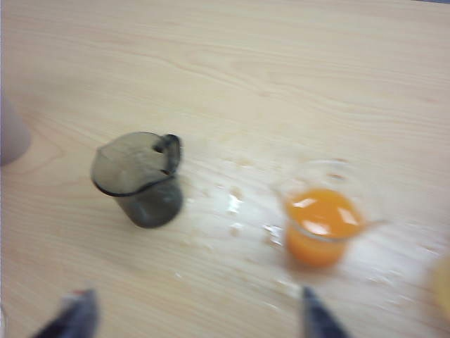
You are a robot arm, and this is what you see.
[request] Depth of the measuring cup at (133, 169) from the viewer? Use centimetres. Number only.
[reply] 24.7
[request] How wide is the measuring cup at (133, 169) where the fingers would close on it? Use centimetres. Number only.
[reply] 5.9
